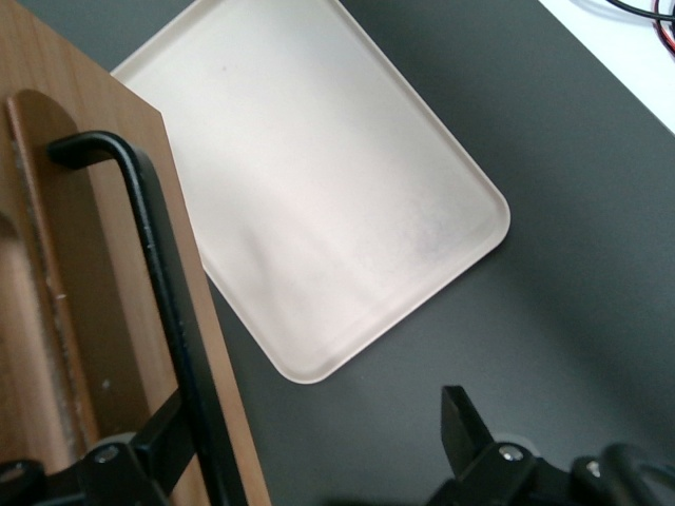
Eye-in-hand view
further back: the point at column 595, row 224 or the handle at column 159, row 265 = point at column 595, row 224
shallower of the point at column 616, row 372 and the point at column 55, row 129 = point at column 55, row 129
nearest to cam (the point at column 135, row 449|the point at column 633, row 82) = point at column 135, row 449
